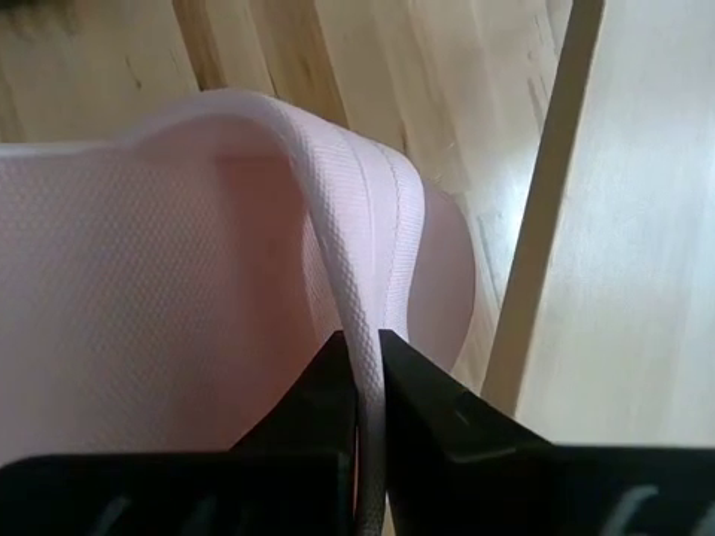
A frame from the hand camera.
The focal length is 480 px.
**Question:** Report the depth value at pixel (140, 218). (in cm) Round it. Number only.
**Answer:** 12

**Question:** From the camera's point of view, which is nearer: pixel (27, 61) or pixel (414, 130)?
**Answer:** pixel (27, 61)

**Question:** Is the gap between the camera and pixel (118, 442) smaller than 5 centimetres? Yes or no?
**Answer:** no

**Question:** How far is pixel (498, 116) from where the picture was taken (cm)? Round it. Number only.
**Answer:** 38

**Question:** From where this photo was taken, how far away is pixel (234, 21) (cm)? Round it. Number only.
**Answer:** 27

